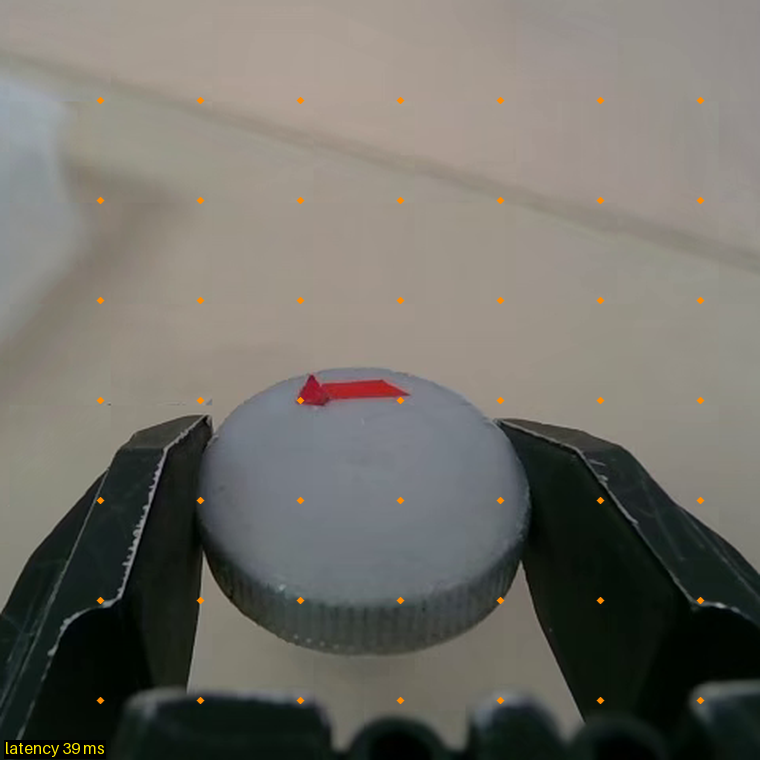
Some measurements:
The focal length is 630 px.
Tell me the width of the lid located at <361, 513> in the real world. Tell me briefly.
Something like 1.7 inches.
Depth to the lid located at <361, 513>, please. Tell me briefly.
Depth: 3.1 inches.
